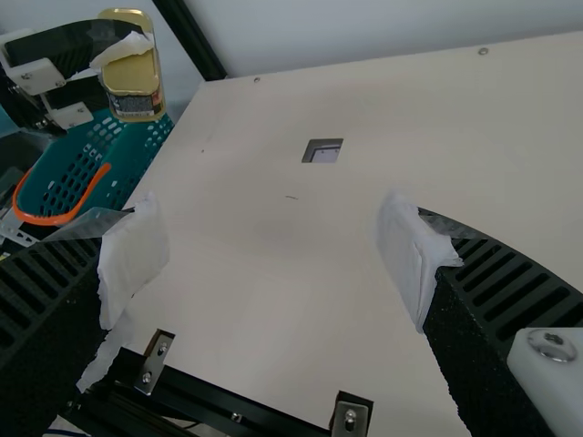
(1) Point (218, 285) is how far from the camera, in centimetres? Roughly is fine. Say it as you would aloud.
Solution: fifty-one centimetres
(2) What's the distance to point (303, 413) from the camera position, in centimetres? Roughly is fine. Say it as you would aloud.
Solution: thirty-eight centimetres
(3) Which is the closer of the two, point (203, 101) or point (333, 406)?
Solution: point (333, 406)
(4) If I'm looking through this camera, how far away is point (200, 340), in centimetres? Roughly is fine. Say it as you would aloud.
Solution: forty-seven centimetres
